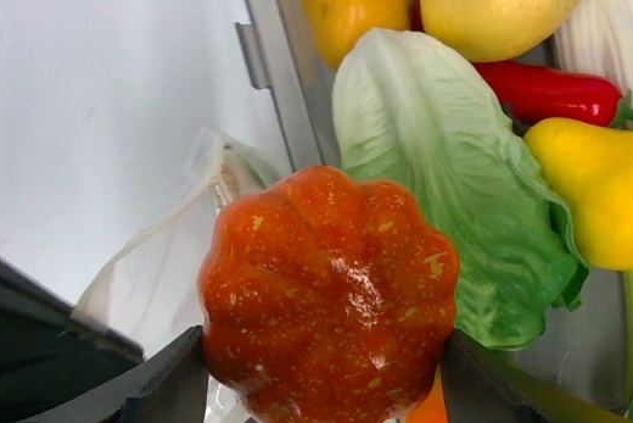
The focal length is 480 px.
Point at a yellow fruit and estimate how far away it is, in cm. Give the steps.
Location: (491, 20)
Edges: (423, 21), (563, 21)
Apparent size = 563 − 423 = 140 px
Real size ≈ 6.7 cm
Distance = focal length × real size ÷ apparent size = 480 × 6.7 ÷ 140 = 23.0 cm
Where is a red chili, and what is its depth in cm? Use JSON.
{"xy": [539, 93], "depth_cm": 24.8}
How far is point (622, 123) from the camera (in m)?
0.239
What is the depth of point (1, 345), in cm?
14.3
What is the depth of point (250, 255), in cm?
11.9
